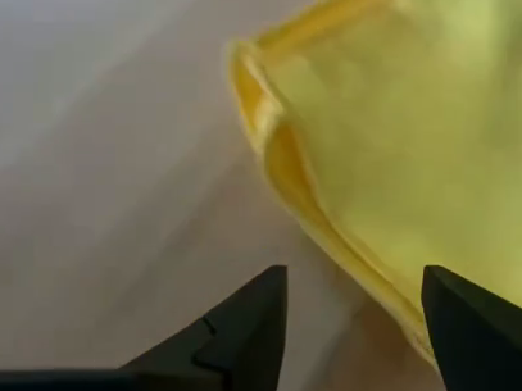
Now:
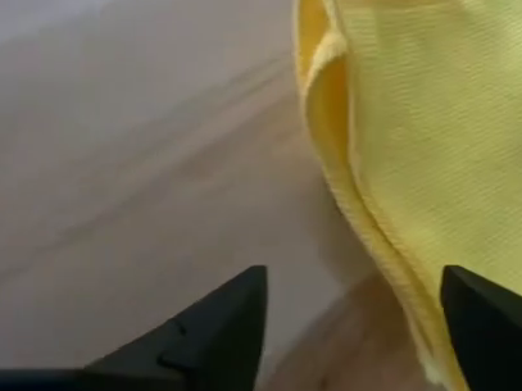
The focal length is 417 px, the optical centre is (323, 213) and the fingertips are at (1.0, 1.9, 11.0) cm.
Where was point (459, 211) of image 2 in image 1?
[433, 217]
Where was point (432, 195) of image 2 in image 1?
[405, 211]
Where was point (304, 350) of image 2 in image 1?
[323, 378]
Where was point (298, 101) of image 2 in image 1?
[255, 160]
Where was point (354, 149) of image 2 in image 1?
[320, 193]
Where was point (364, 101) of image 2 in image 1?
[317, 149]
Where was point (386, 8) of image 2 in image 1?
[318, 44]
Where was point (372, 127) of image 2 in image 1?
[331, 167]
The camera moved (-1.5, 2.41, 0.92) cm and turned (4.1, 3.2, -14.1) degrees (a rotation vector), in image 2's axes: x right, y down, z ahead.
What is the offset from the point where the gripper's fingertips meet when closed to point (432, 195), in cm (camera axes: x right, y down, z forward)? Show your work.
Match in image 1: (405, 211)
Lens distortion: small
Corrected for the turn = (405, 211) rotated by (-4.1, -3.2, 14.1) degrees = (376, 258)
Disparity in y = 258 - 195 = 63 px
Pixels from centre = 258 - 213 = 45 px
Depth = (focal length * move down - pixels from centre * move ahead) / disparity = (417 * 2.41 - 45 * 0.92) / 63 = (1004.97 - 41.4) / 63 = 963.57 / 63 = 15.3 cm
Right of the camera = (x - centre x) * depth / focal length = (432 - 323) * 15.3 / 417 = 4.0 cm
Down from the camera = (y - centre y) * depth / focal length = (195 - 213) * 15.3 / 417 = -0.7 cm
From the fingertips = (right, down, depth) - fingertips = (4.0, -0.7, 15.3) - (1.0, 1.9, 11.0) = (3.0, -2.6, 4.3) cm
Between the fingers? no
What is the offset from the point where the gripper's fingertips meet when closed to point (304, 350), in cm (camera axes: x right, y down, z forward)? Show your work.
Match in image 1: (323, 378)
Lens distortion: small
Corrected for the turn = (323, 378) rotated by (-4.1, -3.2, 14.1) degrees = (254, 406)
Disparity in y = 406 - 350 = 56 px
Pixels from centre = 406 - 213 = 193 px
Depth = (focal length * move down - pixels from centre * move ahead) / disparity = (417 * 2.41 - 193 * 0.92) / 56 = (1004.97 - 177.56) / 56 = 827.41 / 56 = 14.8 cm
Right of the camera = (x - centre x) * depth / focal length = (304 - 323) * 14.8 / 417 = -0.7 cm
Down from the camera = (y - centre y) * depth / focal length = (350 - 213) * 14.8 / 417 = 4.9 cm
From the fingertips = (right, down, depth) - fingertips = (-0.7, 4.9, 14.8) - (1.0, 1.9, 11.0) = (-1.7, 3.0, 3.8) cm
Between the fingers? no
